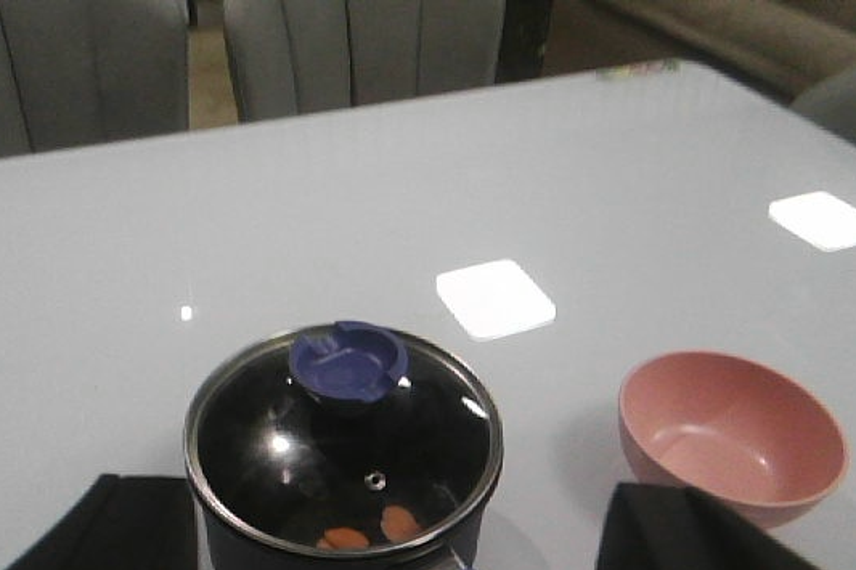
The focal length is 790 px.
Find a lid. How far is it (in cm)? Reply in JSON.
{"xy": [346, 437], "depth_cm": 40.2}
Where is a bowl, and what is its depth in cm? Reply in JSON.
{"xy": [717, 424], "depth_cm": 55.2}
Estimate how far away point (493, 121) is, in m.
0.955
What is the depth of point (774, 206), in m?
0.828
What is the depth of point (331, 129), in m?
0.916
